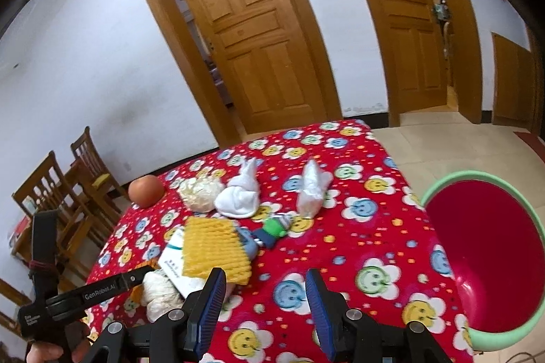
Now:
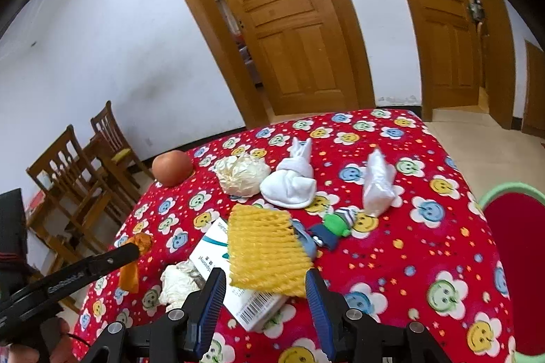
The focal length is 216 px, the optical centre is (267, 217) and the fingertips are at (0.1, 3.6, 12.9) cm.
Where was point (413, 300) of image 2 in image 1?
[342, 285]
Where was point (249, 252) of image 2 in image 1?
[196, 252]
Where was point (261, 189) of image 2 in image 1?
[215, 204]
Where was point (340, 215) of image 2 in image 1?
[276, 219]
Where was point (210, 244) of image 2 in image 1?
[173, 251]
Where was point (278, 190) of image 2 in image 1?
[228, 204]
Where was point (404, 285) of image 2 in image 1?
[333, 272]
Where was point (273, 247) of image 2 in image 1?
[217, 247]
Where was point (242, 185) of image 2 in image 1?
[200, 202]
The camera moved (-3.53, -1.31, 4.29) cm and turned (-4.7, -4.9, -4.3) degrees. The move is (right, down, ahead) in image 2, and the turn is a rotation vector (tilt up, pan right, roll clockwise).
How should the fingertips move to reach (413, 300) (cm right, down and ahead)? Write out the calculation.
Same point in image 1: (342, 285)
Lens distortion: too large to triangulate
Depth ≈ 12.7 cm
Right of the camera ≈ 11.0 cm
Down from the camera ≈ 6.3 cm
From the fingertips = (right, down, depth) - fingertips = (11.0, 6.3, 12.7) - (0.1, 3.6, 12.9) = (10.9, 2.7, -0.2) cm
Between the fingers? no
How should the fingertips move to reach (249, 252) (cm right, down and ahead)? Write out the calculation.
Same point in image 1: (196, 252)
Lens distortion: too large to triangulate
Depth ≈ 13.9 cm
Right of the camera = (x - centre x) · depth / focal length = (249 - 267) · 13.9 / 216 = -1.2 cm
Down from the camera = (y - centre y) · depth / focal length = (252 - 217) · 13.9 / 216 = 2.3 cm
From the fingertips = (right, down, depth) - fingertips = (-1.2, 2.3, 13.9) - (0.1, 3.6, 12.9) = (-1.3, -1.3, 1.0) cm
Between the fingers? maybe
